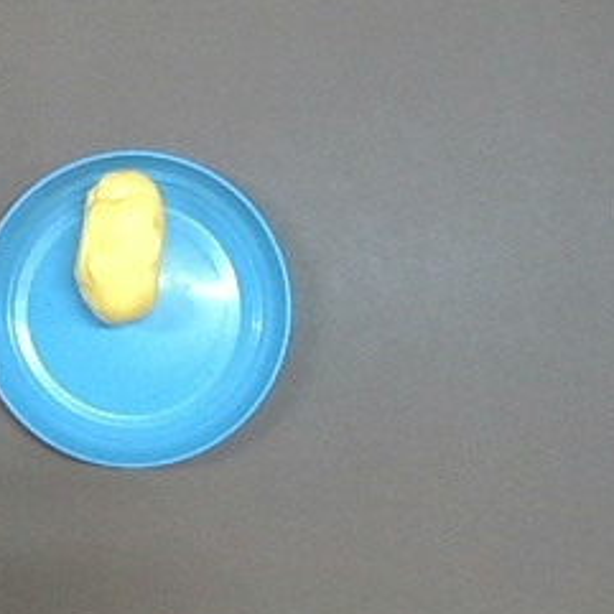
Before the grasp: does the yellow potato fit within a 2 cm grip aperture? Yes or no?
no
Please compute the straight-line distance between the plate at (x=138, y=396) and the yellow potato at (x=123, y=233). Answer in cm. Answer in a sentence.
I get 11.1 cm.
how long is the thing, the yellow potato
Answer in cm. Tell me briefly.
Around 9.1 cm, longest side.
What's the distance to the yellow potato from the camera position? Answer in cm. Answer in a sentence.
The camera is 58.2 cm from the yellow potato.
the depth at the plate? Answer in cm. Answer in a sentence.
It's roughly 63.1 cm from the lens.
